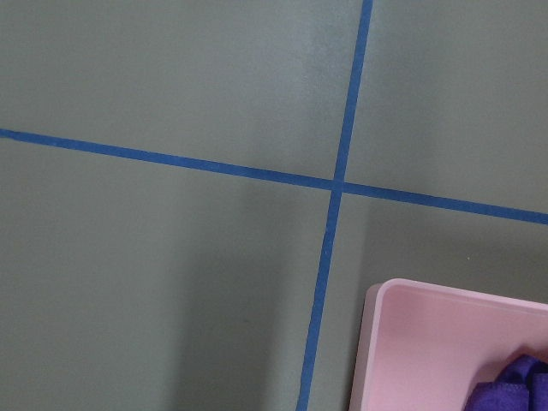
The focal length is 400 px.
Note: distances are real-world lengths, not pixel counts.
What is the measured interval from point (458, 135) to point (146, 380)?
0.371m

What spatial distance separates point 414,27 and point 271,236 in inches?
9.83

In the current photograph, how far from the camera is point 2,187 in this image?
1.326ft

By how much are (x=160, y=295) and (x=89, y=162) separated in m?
0.153

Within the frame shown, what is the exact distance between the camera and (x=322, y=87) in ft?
1.281

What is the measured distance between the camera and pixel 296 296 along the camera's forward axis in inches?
14.43

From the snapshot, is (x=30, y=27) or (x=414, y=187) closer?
(x=414, y=187)

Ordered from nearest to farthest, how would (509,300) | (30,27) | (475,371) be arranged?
(509,300) → (475,371) → (30,27)

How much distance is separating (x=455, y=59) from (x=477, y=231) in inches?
6.58

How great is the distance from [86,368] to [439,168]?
15.01 inches

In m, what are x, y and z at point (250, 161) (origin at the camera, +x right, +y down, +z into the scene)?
(-0.024, -0.042, 0.387)

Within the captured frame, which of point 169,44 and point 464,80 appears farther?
point 169,44

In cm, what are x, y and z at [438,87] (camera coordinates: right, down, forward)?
(15.8, -11.2, 38.1)

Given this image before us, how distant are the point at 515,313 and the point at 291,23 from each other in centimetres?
34.5

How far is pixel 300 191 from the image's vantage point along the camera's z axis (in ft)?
1.244

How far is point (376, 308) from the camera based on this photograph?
0.262 m

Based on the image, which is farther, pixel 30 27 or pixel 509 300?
pixel 30 27

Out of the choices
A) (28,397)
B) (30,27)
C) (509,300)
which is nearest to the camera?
(509,300)

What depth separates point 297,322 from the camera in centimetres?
36.4

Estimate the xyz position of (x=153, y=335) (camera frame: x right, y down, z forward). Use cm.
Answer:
(-11.4, 12.3, 37.1)

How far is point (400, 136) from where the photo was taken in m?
0.378

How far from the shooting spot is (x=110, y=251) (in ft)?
1.265

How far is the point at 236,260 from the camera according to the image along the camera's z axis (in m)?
0.375
